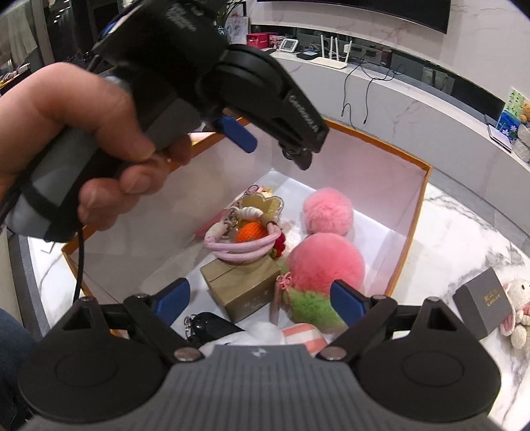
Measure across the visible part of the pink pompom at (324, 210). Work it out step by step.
Actual size ≈ 6.2 cm
Endpoints: (303, 209), (353, 212)
Apparent size = √((353 − 303)² + (212 − 209)²) = 50 px
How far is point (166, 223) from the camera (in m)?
0.255
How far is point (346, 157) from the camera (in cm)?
28.5
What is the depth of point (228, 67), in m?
0.101
